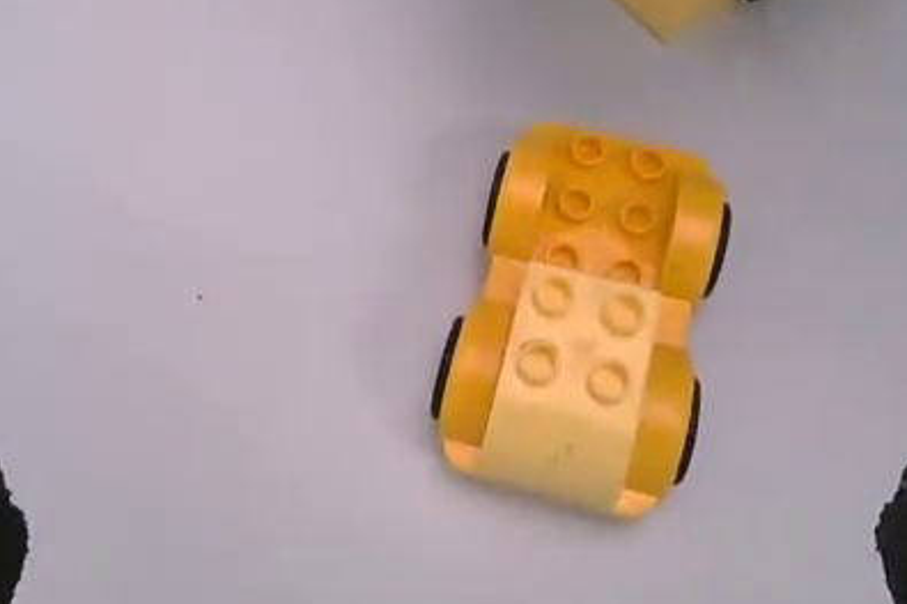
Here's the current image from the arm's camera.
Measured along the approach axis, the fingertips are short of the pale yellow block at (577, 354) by 9.1 centimetres.
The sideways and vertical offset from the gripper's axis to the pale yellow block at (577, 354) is 2.9 centimetres right and 4.7 centimetres down.
